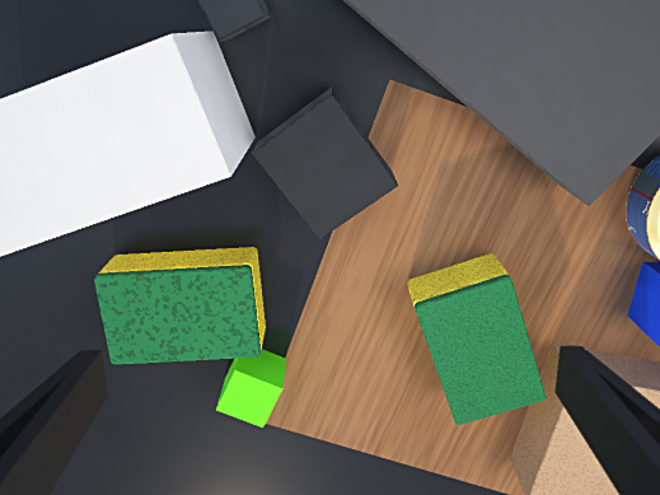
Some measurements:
Q: Quick check: fingertips to the box at (556,9), along the approach axis, how far? Use centimetres. Round it.
A: 24 cm.
Q: Please state the horizontal and vertical adjustment that aligns the gripper's axis with the cube at (252,387). Use centimetres. Round it.
A: 5 cm left and 18 cm down.
Q: how far from the sponge at (477,339) are the gripper tips right now
Use centimetres. Round it.
A: 30 cm.
Q: For the fingers to point straight at the cube at (232,3), how much horizontal and vertical travel is needed? Use centimetres. Round it.
A: 6 cm left and 8 cm up.
Q: How far laterally do the gripper fingers have to travel to be aligned with the box at (94,141)? Use centimetres. Round it.
A: 12 cm left.
Q: Compared with the jaws, is point (302,155) on the left or the right?
A: Left.
